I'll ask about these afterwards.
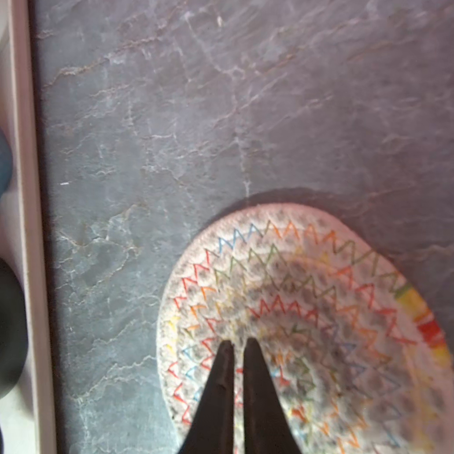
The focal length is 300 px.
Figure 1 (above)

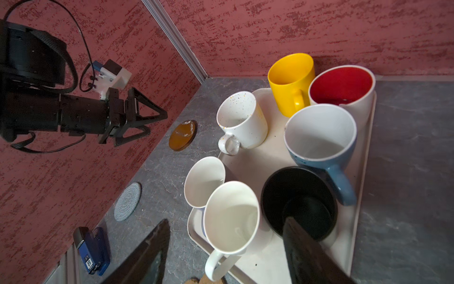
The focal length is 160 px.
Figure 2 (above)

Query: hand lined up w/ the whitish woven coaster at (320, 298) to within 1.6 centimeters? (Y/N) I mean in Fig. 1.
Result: N.
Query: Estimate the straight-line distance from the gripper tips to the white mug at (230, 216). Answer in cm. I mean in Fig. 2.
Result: The white mug at (230, 216) is 18 centimeters away.
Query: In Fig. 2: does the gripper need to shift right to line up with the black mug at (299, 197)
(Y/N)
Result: Y.
